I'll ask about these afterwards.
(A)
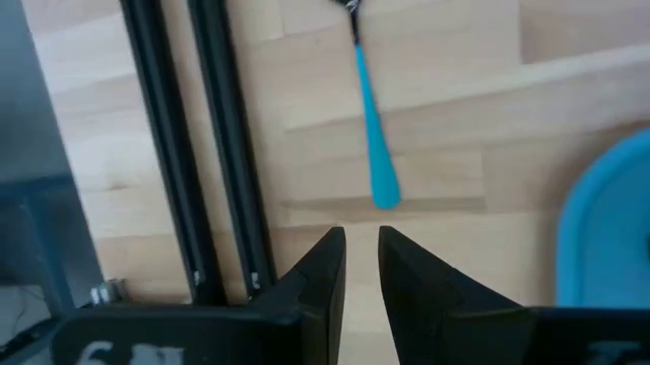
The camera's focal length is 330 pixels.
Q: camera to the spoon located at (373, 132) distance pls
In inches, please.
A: Its depth is about 8.9 inches.
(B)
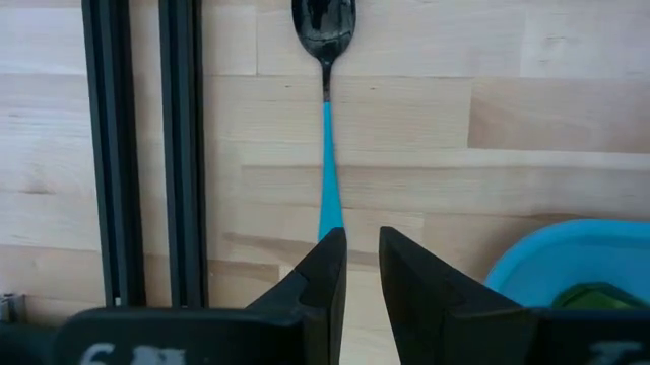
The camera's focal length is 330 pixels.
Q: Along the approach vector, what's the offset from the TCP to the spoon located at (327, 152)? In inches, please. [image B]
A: I'd say 5.1 inches.
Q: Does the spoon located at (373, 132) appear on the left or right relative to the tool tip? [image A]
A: Right.
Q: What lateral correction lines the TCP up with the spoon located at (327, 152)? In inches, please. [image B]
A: Should be 0.4 inches to the left.
